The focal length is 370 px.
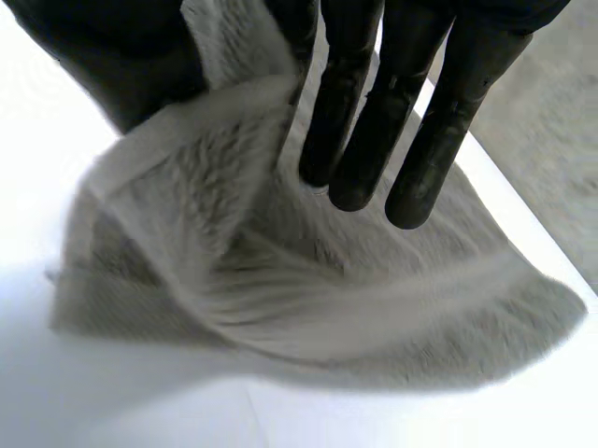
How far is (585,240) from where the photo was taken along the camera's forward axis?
0.49 metres

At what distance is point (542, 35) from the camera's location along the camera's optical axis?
508 millimetres

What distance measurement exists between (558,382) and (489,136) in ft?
1.20

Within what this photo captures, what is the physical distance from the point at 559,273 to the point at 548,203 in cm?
11.3

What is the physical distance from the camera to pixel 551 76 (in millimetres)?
504

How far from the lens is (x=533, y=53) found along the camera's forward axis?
0.52 m

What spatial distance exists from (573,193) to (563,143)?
0.07 m

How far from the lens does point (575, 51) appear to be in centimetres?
48.5

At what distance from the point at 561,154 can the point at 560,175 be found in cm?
2.9

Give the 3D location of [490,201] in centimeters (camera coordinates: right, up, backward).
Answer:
(24.6, 2.5, -46.4)

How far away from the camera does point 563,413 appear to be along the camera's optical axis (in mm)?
321

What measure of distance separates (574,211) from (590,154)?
0.08 metres

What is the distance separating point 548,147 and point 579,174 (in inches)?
2.11

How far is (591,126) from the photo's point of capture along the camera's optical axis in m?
0.48

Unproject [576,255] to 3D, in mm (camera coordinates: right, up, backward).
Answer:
(382, -47, -496)

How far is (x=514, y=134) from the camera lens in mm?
541

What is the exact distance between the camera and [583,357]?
1.239 ft

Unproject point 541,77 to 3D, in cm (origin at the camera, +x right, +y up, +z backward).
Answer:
(34.6, 20.3, -51.3)
